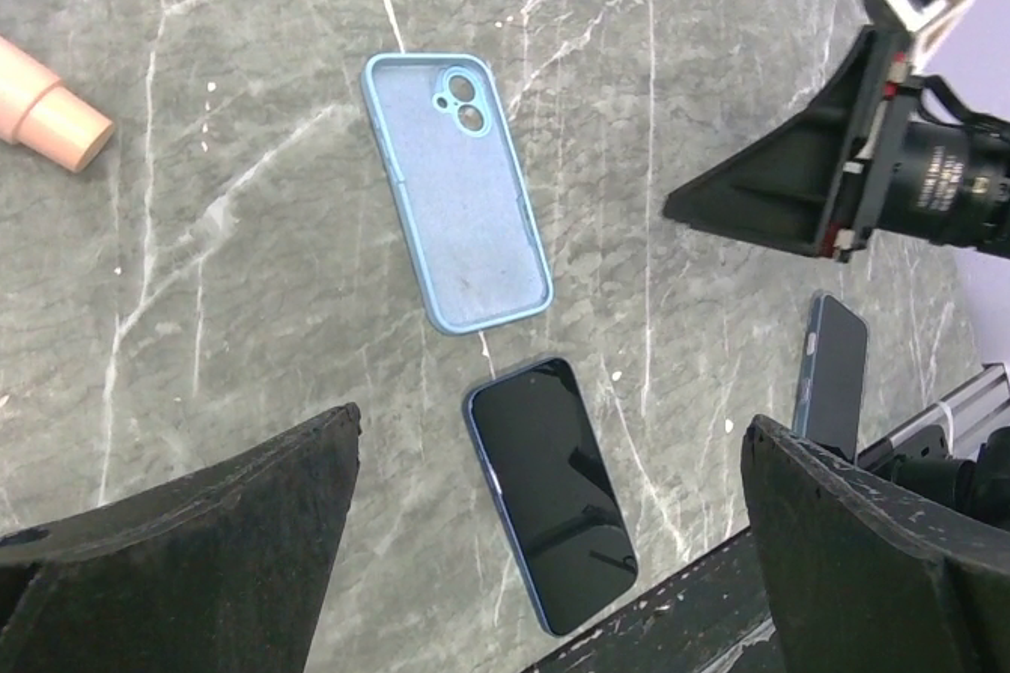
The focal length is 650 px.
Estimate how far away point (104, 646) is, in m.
0.069
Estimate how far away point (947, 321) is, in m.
0.686
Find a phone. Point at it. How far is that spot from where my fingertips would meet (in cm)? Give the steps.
Where the fingertips would meet: at (549, 423), depth ≈ 14.9 cm
Phone: at (527, 411), depth ≈ 36.0 cm
Forward = object depth − fingertip depth = 36.0 − 14.9 = 21.1 cm
Right of the fingertips ≈ -2.1 cm
Down from the fingertips ≈ 1.8 cm
Straight-line distance = √(forward² + right² + down²) = √(21.1² + (-2.1)² + 1.8²) = 21.3 cm
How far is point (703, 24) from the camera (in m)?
0.512
